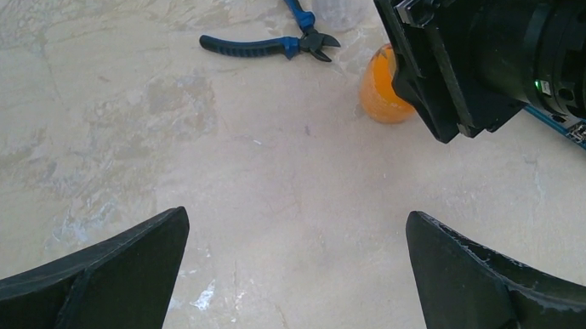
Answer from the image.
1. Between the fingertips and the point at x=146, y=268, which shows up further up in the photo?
The fingertips.
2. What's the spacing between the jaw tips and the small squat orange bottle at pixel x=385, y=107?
19.5 cm.
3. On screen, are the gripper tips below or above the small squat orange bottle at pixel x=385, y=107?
Below.
